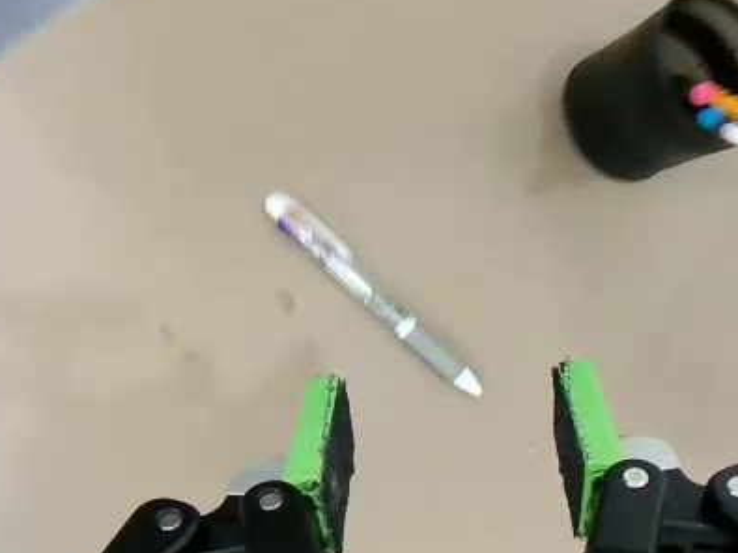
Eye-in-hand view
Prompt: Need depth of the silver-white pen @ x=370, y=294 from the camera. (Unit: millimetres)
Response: Around 325 mm

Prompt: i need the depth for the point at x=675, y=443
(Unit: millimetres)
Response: Around 369 mm

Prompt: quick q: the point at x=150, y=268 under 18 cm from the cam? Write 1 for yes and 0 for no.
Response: 0

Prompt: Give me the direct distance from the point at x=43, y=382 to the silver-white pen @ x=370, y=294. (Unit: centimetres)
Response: Around 16.5 cm

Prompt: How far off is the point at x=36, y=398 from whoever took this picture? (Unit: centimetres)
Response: Around 29.7 cm

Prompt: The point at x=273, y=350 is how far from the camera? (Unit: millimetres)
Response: Around 323 mm

